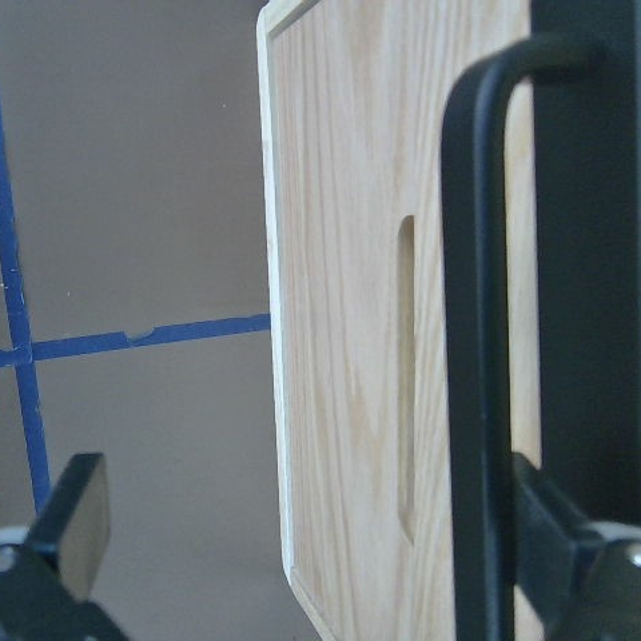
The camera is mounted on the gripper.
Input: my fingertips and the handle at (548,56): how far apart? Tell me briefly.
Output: Measured from the fingertips, the handle at (548,56) is 11.0 centimeters away.
